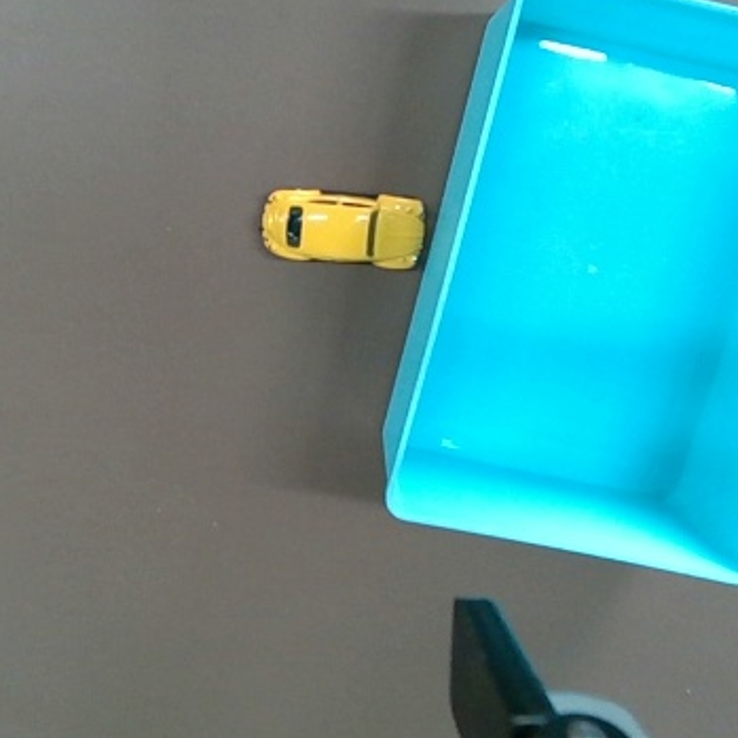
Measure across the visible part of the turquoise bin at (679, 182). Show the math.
Actual size ≈ 32.2 cm
Edge pixels: (592, 555), (727, 6)
Apparent size = √((727 − 592)² + (555 − 6)²) = 565 px
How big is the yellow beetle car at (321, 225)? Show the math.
Actual size ≈ 10.7 cm
Edge pixels: (262, 221), (424, 234)
Apparent size = √((424 − 262)² + (234 − 221)²) = 163 px
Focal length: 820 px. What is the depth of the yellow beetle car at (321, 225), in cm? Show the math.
Distance from the camera = focal length × actual size / apparent size = 820 × 10.7 / 163 = 53.8 cm
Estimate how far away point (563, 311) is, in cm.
56.7
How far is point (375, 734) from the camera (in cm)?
63.7
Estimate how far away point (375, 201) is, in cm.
53.6
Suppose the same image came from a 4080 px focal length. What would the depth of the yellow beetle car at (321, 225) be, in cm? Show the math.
Distance from the camera = focal length × actual size / apparent size = 4080 × 10.7 / 163 = 267.8 cm
